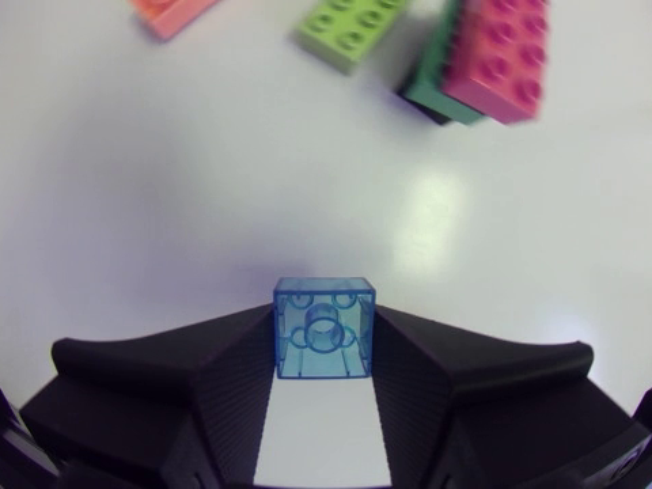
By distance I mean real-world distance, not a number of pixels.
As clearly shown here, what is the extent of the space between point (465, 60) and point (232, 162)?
107mm

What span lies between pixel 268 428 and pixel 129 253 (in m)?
0.13

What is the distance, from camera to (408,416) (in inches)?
2.51

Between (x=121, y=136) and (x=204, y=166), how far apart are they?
5.3 cm

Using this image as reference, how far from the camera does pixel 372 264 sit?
0.485 ft

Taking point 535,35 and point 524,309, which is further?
point 524,309

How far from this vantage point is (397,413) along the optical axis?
72 mm

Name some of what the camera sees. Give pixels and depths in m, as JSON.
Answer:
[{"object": "small translucent blue square brick", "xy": [325, 330], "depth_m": 0.099}]

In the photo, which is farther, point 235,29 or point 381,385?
point 235,29

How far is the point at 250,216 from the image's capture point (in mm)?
140

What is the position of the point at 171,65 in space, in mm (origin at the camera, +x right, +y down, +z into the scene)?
(-80, -90, 125)

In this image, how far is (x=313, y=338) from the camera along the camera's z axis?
0.10 meters

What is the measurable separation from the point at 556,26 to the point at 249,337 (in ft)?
0.87

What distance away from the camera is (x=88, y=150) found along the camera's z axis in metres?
0.13

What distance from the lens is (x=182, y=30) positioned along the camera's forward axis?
0.400ft

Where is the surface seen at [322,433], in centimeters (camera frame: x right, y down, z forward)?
(-0.2, 11.4, 16.2)

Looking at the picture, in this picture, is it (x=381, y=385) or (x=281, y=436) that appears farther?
(x=281, y=436)

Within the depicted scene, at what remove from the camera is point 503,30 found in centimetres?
7.3
